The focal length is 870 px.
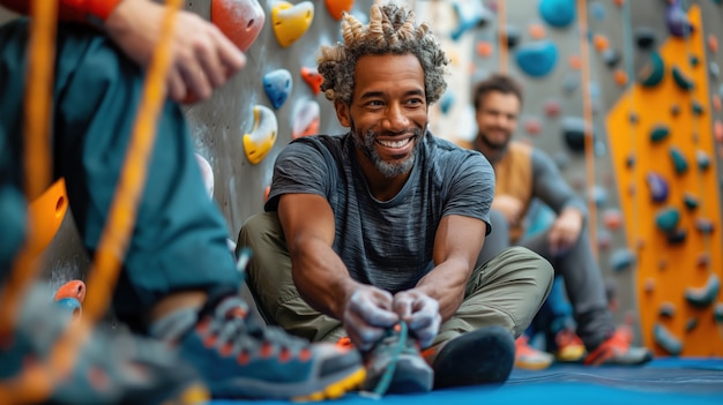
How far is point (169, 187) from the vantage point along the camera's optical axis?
875 millimetres

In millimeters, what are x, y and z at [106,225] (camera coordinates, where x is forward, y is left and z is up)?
(883, 257, -23)

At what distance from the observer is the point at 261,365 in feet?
2.97

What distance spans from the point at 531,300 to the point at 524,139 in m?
2.55

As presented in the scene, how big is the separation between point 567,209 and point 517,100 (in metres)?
0.52

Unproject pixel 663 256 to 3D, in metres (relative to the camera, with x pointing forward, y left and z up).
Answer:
(3.82, -1.32, -0.24)

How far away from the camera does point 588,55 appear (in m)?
3.94

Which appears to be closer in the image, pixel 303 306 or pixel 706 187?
pixel 303 306

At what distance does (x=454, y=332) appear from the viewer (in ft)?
4.47

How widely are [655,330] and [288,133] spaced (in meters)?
2.24

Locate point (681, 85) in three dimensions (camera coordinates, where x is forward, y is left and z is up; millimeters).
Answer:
(3910, -1433, 522)

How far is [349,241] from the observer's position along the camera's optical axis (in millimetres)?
1598

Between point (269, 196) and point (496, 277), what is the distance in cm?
43

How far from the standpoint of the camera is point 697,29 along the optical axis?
13.4 feet

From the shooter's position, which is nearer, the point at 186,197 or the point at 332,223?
the point at 186,197

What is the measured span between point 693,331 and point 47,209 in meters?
3.18

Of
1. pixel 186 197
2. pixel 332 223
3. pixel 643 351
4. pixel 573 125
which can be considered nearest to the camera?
pixel 186 197

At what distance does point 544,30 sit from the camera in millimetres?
3953

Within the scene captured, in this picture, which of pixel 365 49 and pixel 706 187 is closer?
pixel 365 49

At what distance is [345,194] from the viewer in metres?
1.62

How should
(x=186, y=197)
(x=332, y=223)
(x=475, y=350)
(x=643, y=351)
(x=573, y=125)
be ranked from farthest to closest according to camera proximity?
(x=573, y=125), (x=643, y=351), (x=332, y=223), (x=475, y=350), (x=186, y=197)

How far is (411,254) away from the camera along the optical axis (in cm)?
160

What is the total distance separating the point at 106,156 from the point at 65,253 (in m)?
0.67
